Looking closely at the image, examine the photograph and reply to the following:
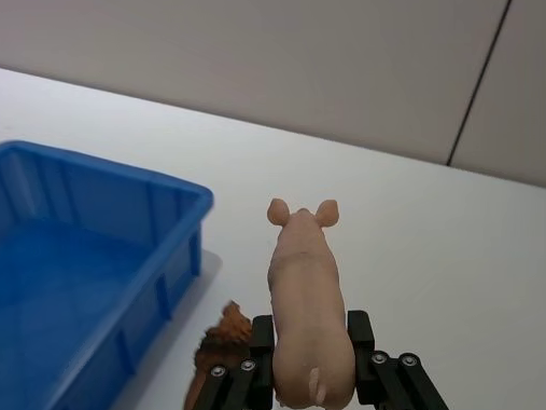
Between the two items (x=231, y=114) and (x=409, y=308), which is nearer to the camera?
(x=409, y=308)

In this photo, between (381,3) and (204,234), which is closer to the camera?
(204,234)

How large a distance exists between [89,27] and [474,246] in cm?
53.6

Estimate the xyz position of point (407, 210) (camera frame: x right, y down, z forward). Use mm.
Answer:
(141, 6, 437)

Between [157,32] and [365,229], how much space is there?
359mm

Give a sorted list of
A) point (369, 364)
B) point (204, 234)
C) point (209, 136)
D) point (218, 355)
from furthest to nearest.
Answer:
point (209, 136), point (204, 234), point (218, 355), point (369, 364)

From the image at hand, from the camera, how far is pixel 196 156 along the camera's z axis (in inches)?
19.09

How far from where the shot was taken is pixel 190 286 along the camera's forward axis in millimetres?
335

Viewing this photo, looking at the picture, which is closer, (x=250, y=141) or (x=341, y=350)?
(x=341, y=350)

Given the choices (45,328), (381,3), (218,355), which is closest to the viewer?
(218,355)

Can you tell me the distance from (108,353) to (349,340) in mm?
144

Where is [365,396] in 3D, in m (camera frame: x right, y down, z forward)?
(0.032, 0.066, 0.142)

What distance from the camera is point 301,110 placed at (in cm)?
54.6

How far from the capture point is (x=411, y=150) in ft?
1.740

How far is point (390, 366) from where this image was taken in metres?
0.142

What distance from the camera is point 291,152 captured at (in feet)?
1.669

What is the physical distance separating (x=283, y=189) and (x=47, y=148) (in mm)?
219

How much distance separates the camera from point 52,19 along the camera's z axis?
577mm

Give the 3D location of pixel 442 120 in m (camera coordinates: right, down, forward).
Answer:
(0.202, -0.101, 0.497)

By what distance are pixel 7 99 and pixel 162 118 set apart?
19.2 centimetres

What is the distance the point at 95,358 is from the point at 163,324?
94mm

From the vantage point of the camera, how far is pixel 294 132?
0.565 metres

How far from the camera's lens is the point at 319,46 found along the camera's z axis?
1.621 feet
